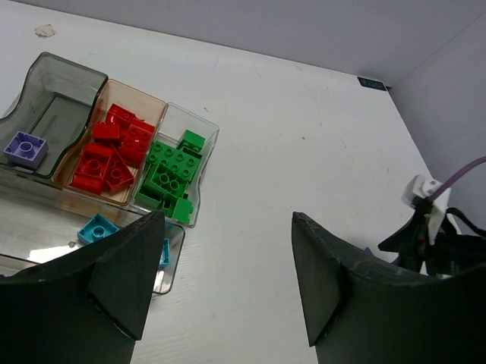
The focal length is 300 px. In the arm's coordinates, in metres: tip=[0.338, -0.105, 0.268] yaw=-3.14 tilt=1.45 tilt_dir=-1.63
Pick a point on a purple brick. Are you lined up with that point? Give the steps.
Purple brick: pixel (26, 151)
Going straight down, the gripper lands at: (137, 301)
Error right in the image ~ -0.157 m
Error up in the image ~ 0.144 m
Image right, in the arm's axes = (cos(yaw), sin(yaw)) = (cos(-3.14), sin(-3.14)) = (-1.000, -0.002)
Image up, in the arm's axes = (-sin(yaw), cos(yaw)) = (0.002, -1.000)
Move = error right * image right + error up * image up = -0.157 * (-1.000, -0.002) + 0.144 * (0.002, -1.000) = (0.157, -0.144) m
Target = tip + move = (0.338, -0.105) + (0.157, -0.144) = (0.495, -0.249) m
Distance to move = sqrt(0.157**2 + (-0.144)**2) = 0.213 m
Lined up (within 0.02 m)? 0.213 >= 0.02, so no
